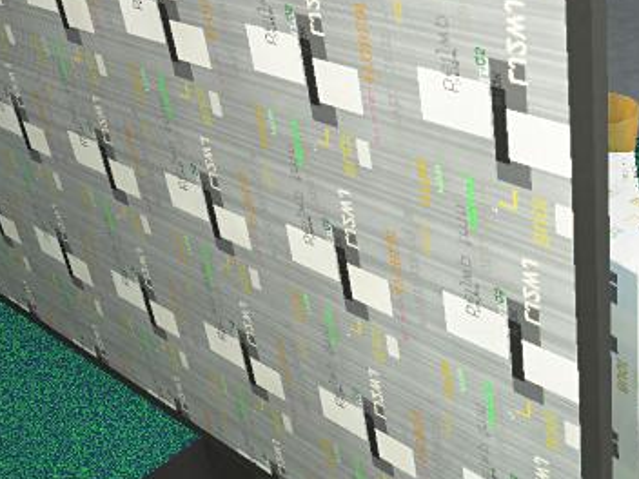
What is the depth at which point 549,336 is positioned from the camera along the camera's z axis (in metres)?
0.34

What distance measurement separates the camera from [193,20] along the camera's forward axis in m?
0.42

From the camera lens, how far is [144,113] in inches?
19.25

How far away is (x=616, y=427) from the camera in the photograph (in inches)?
24.36

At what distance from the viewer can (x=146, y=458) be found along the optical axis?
78.1 centimetres

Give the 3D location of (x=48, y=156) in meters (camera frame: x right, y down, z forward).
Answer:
(-0.159, -0.050, 0.605)

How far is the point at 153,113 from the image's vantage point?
0.48 meters

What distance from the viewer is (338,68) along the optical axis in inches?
14.12

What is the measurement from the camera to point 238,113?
0.42m

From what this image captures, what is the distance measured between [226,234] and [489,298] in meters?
0.17

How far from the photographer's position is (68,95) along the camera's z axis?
54.4 cm

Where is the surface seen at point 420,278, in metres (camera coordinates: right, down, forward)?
(0.040, 0.016, 0.381)

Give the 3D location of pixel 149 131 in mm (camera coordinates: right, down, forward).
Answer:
(-83, -54, 494)
